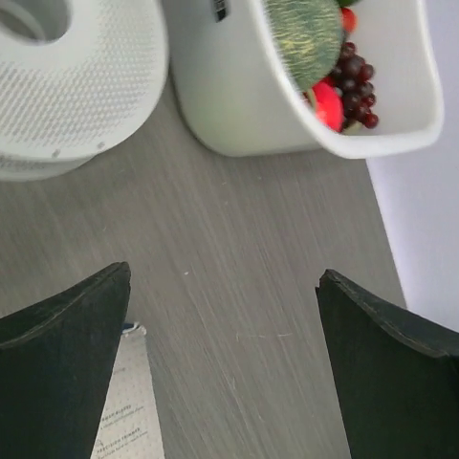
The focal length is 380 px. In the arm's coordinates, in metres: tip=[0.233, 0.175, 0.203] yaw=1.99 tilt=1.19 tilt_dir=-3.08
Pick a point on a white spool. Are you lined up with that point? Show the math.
White spool: at (37, 85)
Spot straight below the gripper: (65, 284)
Error right in the picture ≈ -0.050 m
Error up in the picture ≈ 0.114 m
Picture right, in the arm's axes = (cos(yaw), sin(yaw)) = (cos(1.99), sin(1.99)) = (-0.407, 0.913)
Picture up, in the arm's axes = (-sin(yaw), cos(yaw)) = (-0.913, -0.407)
Move = error right × picture right + error up × picture up = -0.050 × (-0.407, 0.913) + 0.114 × (-0.913, -0.407) = (-0.084, -0.092) m
New position = tip + move = (0.233, 0.175) + (-0.084, -0.092) = (0.149, 0.083) m
Length of the move = √((-0.084)² + (-0.092)²) = 0.125 m
Lined up (within 0.02 m)? 0.125 ≥ 0.02, so no
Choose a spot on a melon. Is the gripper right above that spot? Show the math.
Melon: at (307, 26)
Spot straight below the gripper: (65, 284)
Error right in the picture ≈ 0.147 m
Error up in the picture ≈ 0.228 m
Picture right, in the arm's axes = (cos(yaw), sin(yaw)) = (cos(1.99), sin(1.99)) = (-0.407, 0.913)
Picture up, in the arm's axes = (-sin(yaw), cos(yaw)) = (-0.913, -0.407)
Move = error right × picture right + error up × picture up = 0.147 × (-0.407, 0.913) + 0.228 × (-0.913, -0.407) = (-0.268, 0.041) m
New position = tip + move = (0.233, 0.175) + (-0.268, 0.041) = (-0.035, 0.216) m
Length of the move = √((-0.268)² + 0.041²) = 0.271 m
Lined up (within 0.02 m)? 0.271 ≥ 0.02, so no
